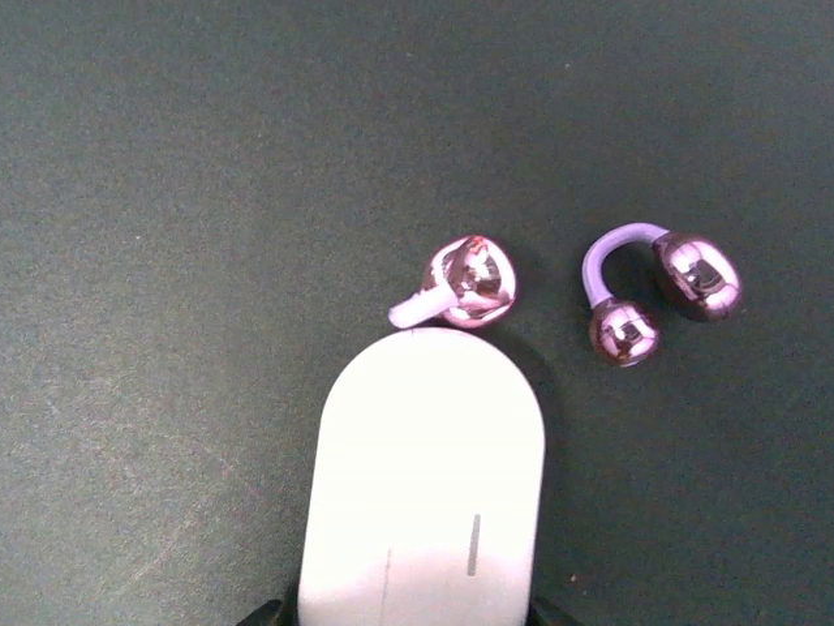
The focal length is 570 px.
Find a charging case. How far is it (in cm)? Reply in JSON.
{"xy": [430, 442], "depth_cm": 9.6}
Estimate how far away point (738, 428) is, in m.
0.116
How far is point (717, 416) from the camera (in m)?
0.116
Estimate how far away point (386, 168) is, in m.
0.117
